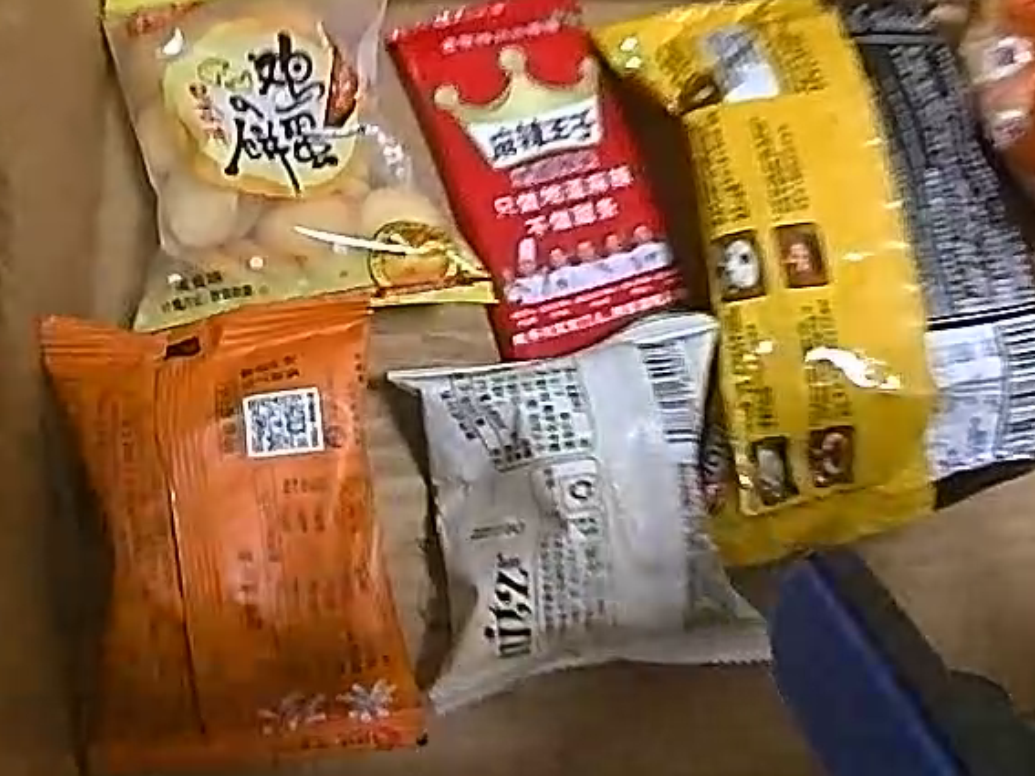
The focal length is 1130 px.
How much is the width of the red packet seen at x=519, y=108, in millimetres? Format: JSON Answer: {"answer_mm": 55}
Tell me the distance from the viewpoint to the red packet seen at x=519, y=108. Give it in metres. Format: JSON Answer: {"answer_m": 0.318}
